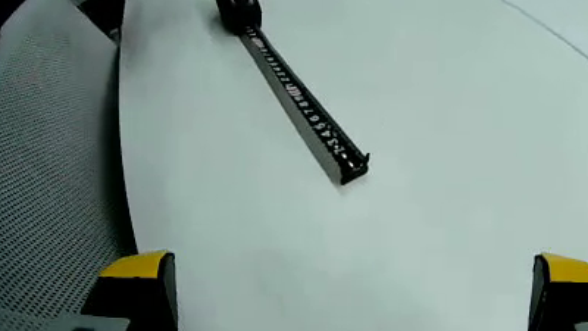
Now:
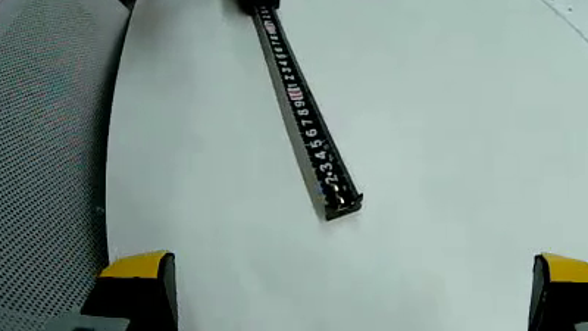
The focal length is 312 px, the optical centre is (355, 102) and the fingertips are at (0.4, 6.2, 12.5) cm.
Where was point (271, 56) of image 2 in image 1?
[264, 65]
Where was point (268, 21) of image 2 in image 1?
[254, 37]
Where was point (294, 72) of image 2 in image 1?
[288, 75]
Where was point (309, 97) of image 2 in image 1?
[306, 92]
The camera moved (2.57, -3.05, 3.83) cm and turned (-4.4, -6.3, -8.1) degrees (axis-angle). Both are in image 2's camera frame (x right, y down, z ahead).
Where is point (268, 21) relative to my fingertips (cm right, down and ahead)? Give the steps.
In image 1: (254, 37)
Lens distortion: small
Without the rotation = (254, 37) rotated by (4.4, 6.3, 8.1) degrees = (301, 3)
Disparity in x = 301 - 268 = 33 px
Pixels from centre = 301 - 355 = -54 px
Depth = (focal length * move right - pixels from centre * move ahead) / disparity = (312 * 2.57 - (-54) * 3.83) / 33 = (801.84 - (-206.82)) / 33 = 1008.66 / 33 = 30.6 cm
Right of the camera ~ -9.0 cm
Down from the camera ~ -8.4 cm
Offset = (right, down, depth) - fingertips = (-9.0, -8.4, 30.6) - (0.4, 6.2, 12.5) = (-9.4, -14.6, 18.1) cm
Would closing now pinch that exact spot? no
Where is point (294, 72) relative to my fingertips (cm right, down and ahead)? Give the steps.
In image 1: (288, 75)
Lens distortion: small
Without the rotation = (288, 75) rotated by (4.4, 6.3, 8.1) degrees = (329, 45)
Disparity in x = 329 - 294 = 35 px
Pixels from centre = 329 - 355 = -26 px
Depth = (focal length * move right - pixels from centre * move ahead) / disparity = (312 * 2.57 - (-26) * 3.83) / 35 = (801.84 - (-99.58)) / 35 = 901.42 / 35 = 25.8 cm
Right of the camera = (x - centre x) * depth / focal length = (294 - 355) * 25.8 / 312 = -5.0 cm
Down from the camera = (y - centre y) * depth / focal length = (72 - 102) * 25.8 / 312 = -2.5 cm
Offset = (right, down, depth) - fingertips = (-5.0, -2.5, 25.8) - (0.4, 6.2, 12.5) = (-5.4, -8.7, 13.3) cm
Would closing now pinch that exact spot? no
